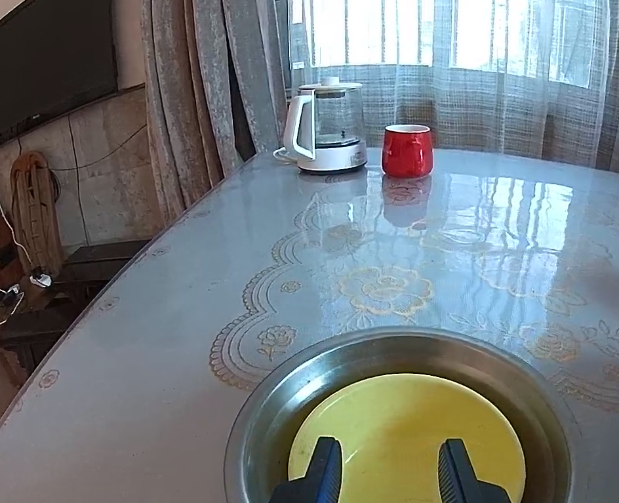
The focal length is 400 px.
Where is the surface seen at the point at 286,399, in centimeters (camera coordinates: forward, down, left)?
(21.2, 8.0, 1.4)

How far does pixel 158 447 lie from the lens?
243 mm

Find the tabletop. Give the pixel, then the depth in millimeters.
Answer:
(128, 382), 307 millimeters

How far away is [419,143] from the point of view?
0.651 m

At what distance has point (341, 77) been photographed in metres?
1.119

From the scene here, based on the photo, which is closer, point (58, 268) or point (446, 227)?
point (446, 227)

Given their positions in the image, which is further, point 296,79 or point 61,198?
point 61,198

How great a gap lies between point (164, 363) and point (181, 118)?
1.081 metres

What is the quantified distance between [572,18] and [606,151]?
435 mm

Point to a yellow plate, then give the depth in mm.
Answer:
(404, 462), 197 mm

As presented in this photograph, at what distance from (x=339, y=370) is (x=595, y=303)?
0.933ft

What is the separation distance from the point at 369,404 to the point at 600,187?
75.0 cm

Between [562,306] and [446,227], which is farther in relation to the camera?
[446,227]

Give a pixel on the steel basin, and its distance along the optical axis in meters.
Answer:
[259, 409], 0.198 meters

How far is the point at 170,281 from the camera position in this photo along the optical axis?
0.452m

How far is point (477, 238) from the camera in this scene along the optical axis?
18.37 inches

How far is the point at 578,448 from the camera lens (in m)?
0.142

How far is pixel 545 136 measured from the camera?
41.07 inches

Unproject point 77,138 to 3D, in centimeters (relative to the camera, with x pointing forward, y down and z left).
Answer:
(144.9, -52.2, 98.2)

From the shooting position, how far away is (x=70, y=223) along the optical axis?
1.599 m
